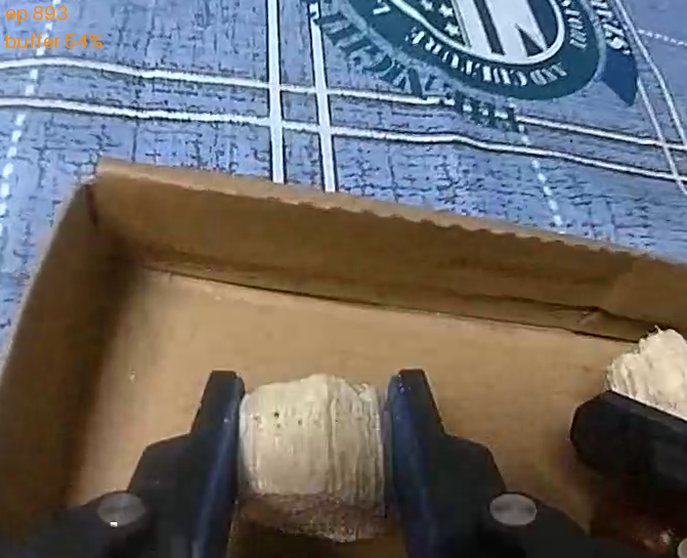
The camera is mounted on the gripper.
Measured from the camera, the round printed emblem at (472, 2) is 23 cm away.
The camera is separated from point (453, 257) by 14 cm.
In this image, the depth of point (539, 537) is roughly 7 cm.
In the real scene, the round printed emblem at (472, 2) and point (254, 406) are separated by 19 cm, point to point.
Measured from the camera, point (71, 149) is 15 cm away.
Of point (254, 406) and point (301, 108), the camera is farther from point (301, 108).
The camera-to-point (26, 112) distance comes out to 15 cm.
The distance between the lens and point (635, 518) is 13 cm.
